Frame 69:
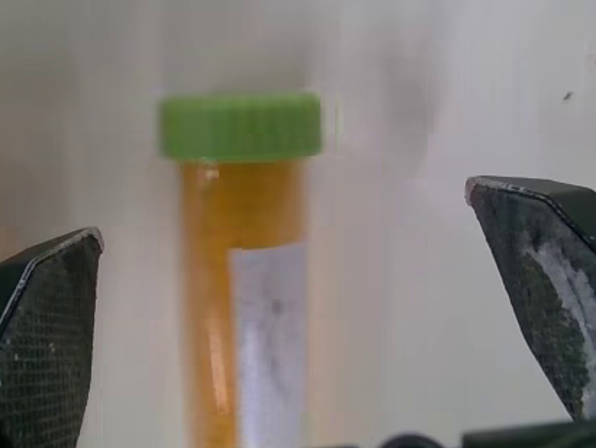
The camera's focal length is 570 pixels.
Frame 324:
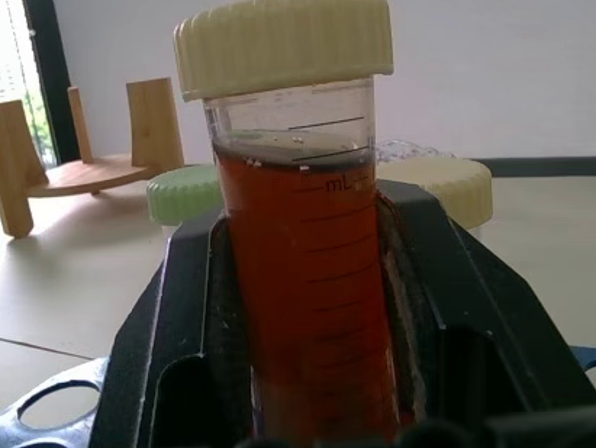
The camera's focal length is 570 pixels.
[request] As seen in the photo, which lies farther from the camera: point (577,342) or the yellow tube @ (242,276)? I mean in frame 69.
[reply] the yellow tube @ (242,276)
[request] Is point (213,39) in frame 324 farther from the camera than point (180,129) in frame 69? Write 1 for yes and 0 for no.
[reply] 0
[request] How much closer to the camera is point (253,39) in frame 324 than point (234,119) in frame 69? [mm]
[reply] 35 mm
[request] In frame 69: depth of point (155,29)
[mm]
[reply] 125 mm
